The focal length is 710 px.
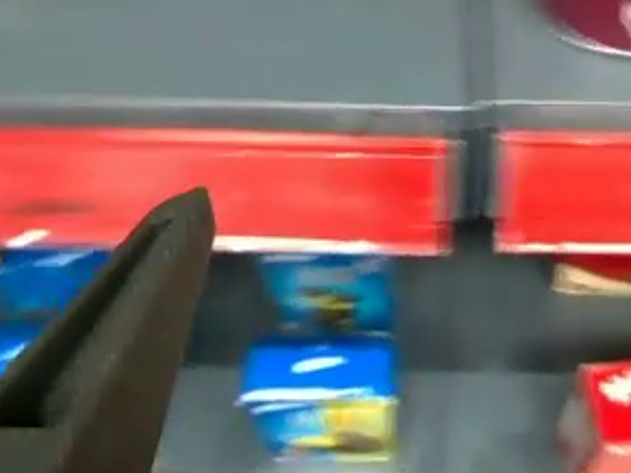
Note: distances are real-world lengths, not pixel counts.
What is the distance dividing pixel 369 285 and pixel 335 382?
8.7cm

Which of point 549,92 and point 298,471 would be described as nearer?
point 549,92

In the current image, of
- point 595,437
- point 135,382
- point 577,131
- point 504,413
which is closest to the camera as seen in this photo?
point 135,382

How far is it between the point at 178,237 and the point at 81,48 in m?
0.16

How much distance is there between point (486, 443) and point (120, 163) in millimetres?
365

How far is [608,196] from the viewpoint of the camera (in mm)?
214

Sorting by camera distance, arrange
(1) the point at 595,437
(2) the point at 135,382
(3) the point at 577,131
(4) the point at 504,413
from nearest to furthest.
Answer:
1. (2) the point at 135,382
2. (3) the point at 577,131
3. (1) the point at 595,437
4. (4) the point at 504,413

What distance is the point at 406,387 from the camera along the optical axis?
1.745 ft

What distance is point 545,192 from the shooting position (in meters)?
0.22

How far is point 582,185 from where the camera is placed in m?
0.21

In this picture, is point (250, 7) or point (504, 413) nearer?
point (250, 7)

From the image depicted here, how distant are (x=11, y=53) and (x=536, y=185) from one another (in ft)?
0.58

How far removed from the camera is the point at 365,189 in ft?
0.74

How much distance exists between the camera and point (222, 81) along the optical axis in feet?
0.77

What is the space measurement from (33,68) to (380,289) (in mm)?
303

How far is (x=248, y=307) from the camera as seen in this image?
590 millimetres

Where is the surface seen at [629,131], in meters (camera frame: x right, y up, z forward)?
(0.097, 0.033, 0.207)

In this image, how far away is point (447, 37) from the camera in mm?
232

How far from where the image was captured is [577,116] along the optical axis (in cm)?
21.0

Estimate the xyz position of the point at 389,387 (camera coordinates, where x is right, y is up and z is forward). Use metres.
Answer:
(0.046, -0.093, 0.437)

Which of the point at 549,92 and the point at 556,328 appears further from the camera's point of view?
the point at 556,328

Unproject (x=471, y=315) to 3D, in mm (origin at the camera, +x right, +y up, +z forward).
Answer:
(124, -63, 550)

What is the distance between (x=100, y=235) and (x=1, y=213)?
0.106 feet
